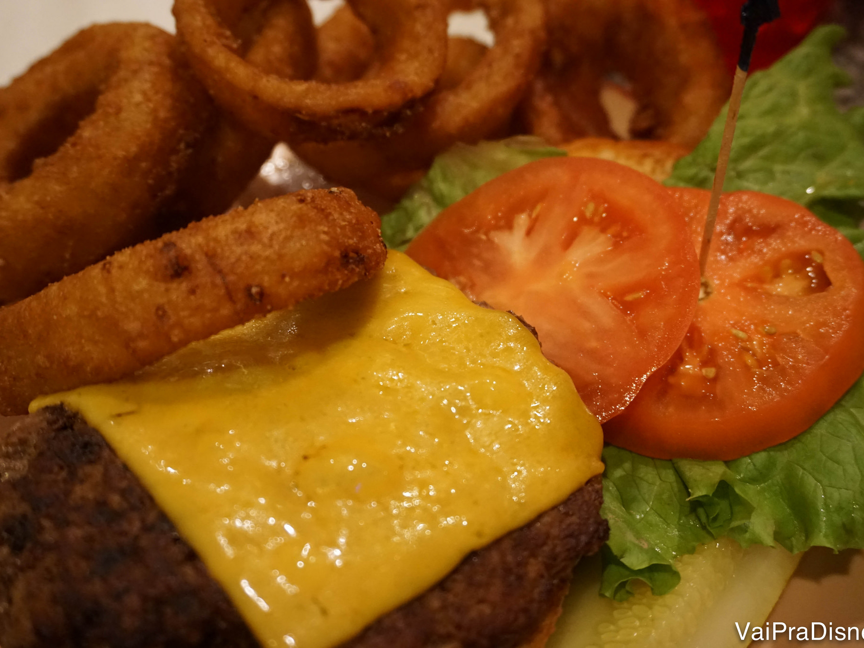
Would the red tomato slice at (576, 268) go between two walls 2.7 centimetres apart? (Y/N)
N
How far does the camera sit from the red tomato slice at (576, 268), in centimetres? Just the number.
24.9
